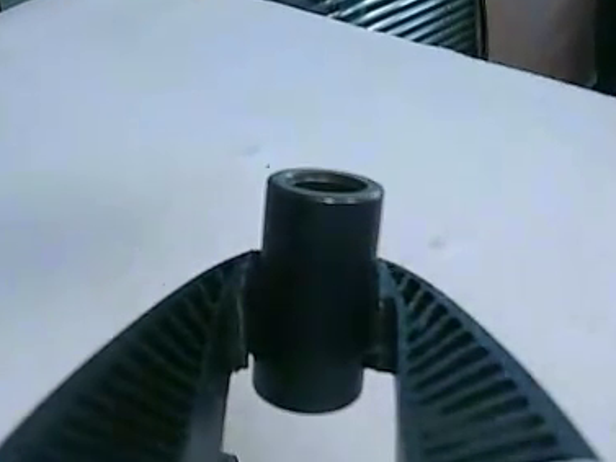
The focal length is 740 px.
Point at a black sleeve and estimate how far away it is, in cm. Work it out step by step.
Position in the image: (319, 320)
Opposite edges: (306, 412), (321, 170)
Apparent size = sqrt((321 - 306)**2 + (412 - 170)**2) = 242 px
Real size ~ 4.2 cm
Depth = focal length * real size / apparent size = 740 * 4.2 / 242 = 12.8 cm
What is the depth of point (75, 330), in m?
0.301
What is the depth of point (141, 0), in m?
0.638
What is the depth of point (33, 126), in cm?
45.2
